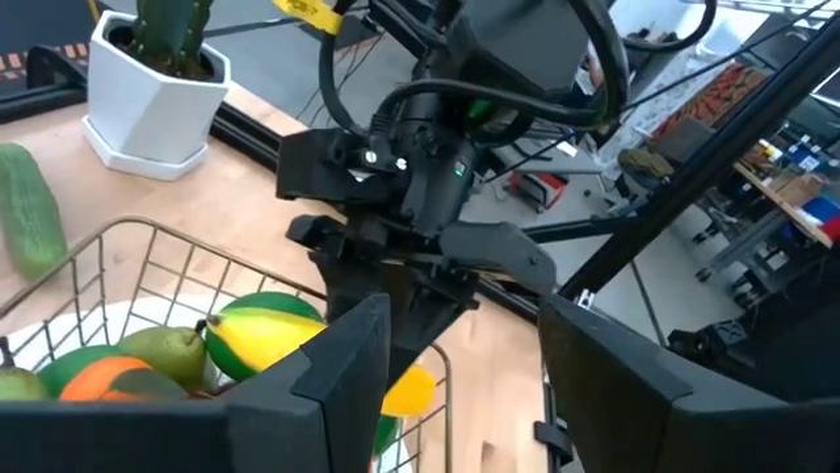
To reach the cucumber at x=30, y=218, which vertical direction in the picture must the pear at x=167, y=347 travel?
up
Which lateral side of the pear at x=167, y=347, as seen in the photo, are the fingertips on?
right
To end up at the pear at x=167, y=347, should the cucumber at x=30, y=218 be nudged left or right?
right
